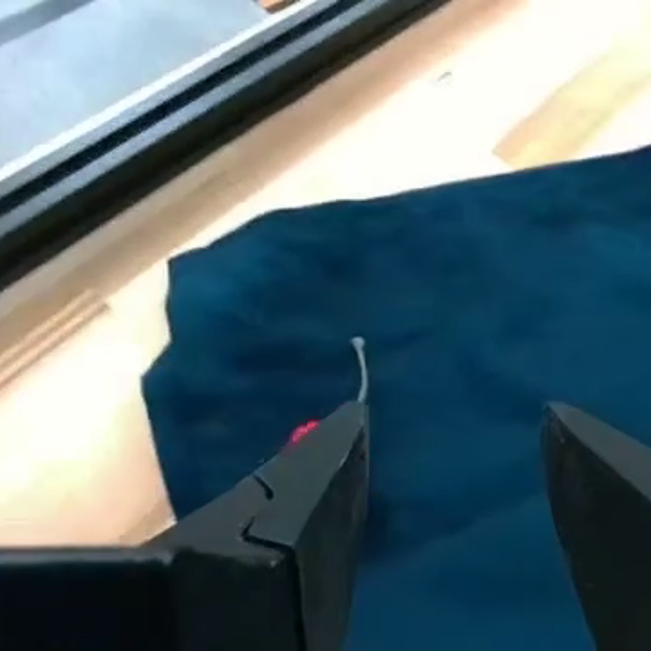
Prompt: Is the navy cloth at [579, 283] on the left or right of the gripper as seen in the photo?
Response: Right.

Prompt: What's the distance from my viewpoint to the navy cloth at [579, 283]? Give it in metres.
Response: 0.205 m.

